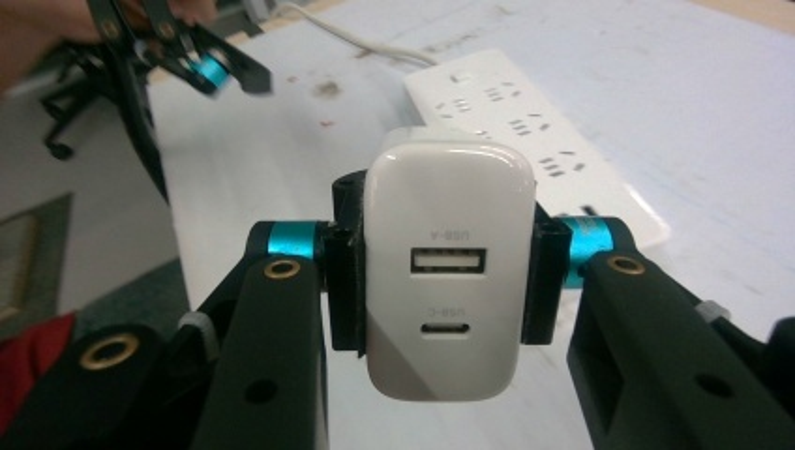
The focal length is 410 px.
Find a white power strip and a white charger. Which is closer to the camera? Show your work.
White power strip: pixel (475, 98), depth ≈ 30.0 cm
White charger: pixel (450, 182), depth ≈ 8.3 cm
Depths: 8.3 < 30.0
Closer to the camera: white charger
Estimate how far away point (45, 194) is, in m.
1.57
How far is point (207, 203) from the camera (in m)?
0.33
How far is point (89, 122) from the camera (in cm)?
186.1
